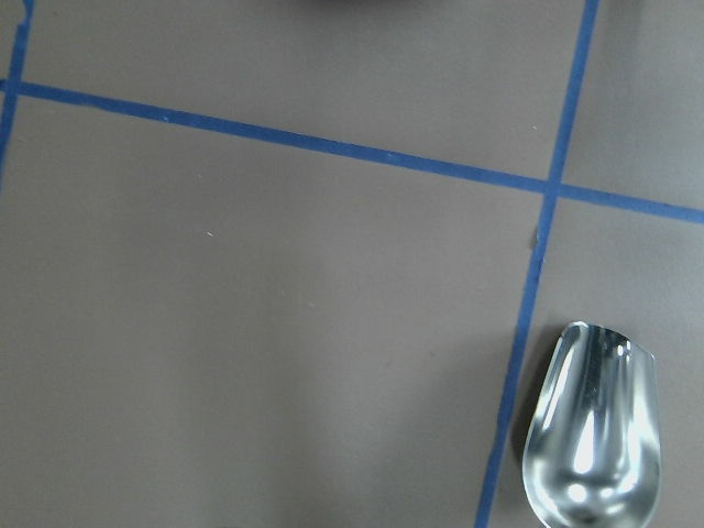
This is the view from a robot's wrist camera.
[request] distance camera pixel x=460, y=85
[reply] Approximately 37.0 centimetres.
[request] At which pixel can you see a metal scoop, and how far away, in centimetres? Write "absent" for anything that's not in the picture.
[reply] x=594, y=436, 36.2 centimetres
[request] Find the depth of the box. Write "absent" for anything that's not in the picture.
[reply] absent
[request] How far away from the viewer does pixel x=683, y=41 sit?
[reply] 37.1 centimetres.
